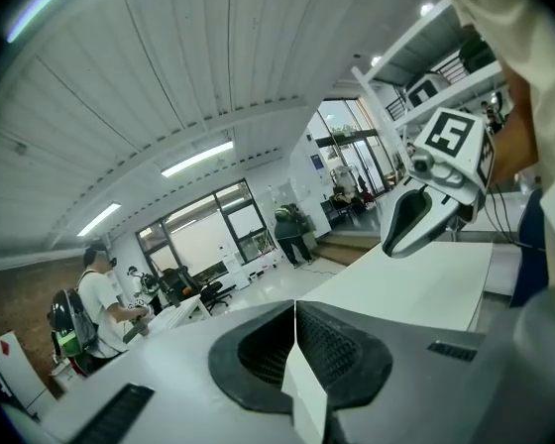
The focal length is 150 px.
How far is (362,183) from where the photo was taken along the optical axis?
15.247 ft

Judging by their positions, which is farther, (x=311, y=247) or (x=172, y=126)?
(x=311, y=247)

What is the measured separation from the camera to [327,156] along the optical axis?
4917 mm

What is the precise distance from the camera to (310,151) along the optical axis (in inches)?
176.92

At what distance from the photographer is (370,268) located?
0.65m

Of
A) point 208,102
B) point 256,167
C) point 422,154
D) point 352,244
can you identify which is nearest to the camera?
point 422,154

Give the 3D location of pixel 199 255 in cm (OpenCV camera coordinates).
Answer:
(-225.7, 93.6, 406.3)

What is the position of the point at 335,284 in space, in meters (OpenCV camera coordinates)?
(0.283, 0.312, 0.668)

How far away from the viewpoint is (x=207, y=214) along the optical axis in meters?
4.14

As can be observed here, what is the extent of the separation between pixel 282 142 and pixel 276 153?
0.48m

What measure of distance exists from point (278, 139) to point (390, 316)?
4.03 metres

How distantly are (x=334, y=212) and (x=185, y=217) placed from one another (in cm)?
429.3

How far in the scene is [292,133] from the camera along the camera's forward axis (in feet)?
11.03

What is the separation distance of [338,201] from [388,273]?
3620 millimetres

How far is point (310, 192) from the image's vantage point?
397.7cm

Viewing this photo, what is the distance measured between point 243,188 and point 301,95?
2.83 metres

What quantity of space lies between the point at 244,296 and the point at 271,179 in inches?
122.62

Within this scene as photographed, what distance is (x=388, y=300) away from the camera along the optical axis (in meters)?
0.41

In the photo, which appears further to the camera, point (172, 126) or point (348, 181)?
point (348, 181)

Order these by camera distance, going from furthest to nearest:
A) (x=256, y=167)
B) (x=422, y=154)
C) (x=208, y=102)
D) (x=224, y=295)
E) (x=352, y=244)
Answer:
(x=256, y=167) > (x=224, y=295) > (x=352, y=244) > (x=208, y=102) > (x=422, y=154)

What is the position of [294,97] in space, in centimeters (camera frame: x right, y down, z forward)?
(25.9, -219.9, 221.8)

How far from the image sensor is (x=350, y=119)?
5264 millimetres

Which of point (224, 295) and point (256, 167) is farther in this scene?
point (256, 167)
